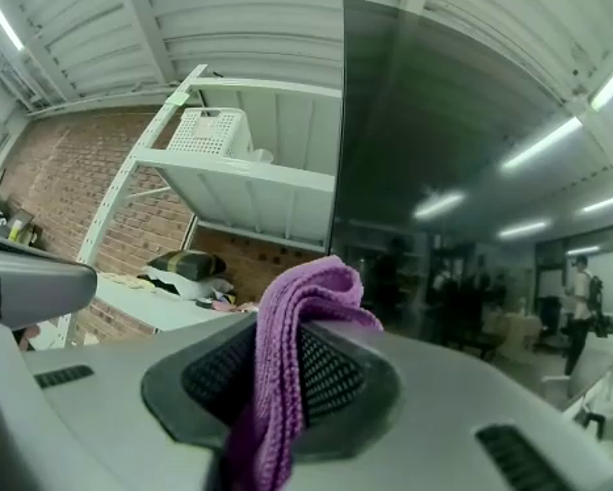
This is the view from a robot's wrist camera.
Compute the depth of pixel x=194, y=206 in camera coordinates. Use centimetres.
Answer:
about 85.7 centimetres
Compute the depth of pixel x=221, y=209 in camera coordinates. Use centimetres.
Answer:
about 80.4 centimetres
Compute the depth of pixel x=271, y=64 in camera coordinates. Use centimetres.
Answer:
about 125.8 centimetres
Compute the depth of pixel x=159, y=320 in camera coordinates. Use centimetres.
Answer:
about 35.8 centimetres
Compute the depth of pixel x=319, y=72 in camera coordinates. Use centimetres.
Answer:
about 130.9 centimetres
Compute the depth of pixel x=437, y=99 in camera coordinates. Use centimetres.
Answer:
about 17.1 centimetres
